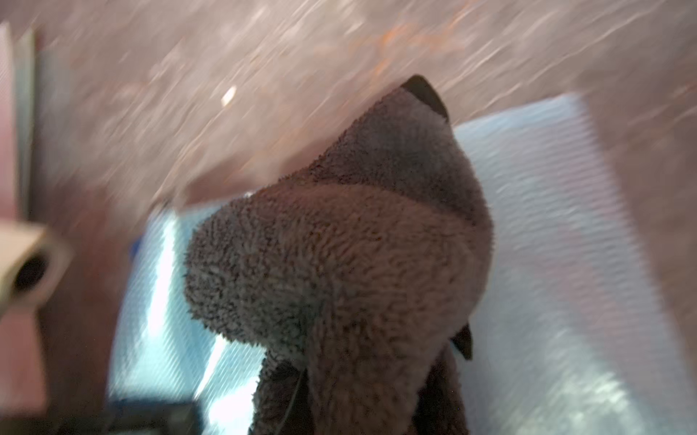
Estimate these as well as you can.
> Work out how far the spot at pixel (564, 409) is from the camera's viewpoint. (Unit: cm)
About 8.6 centimeters.
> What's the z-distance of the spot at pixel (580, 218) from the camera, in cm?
Close to 9.2 centimeters.
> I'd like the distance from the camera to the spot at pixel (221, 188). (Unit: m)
Looks like 0.133 meters.
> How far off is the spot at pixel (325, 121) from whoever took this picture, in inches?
4.9 inches.
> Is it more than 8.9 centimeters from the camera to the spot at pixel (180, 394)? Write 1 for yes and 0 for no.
1
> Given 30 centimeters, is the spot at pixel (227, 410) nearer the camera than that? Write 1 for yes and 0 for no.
1
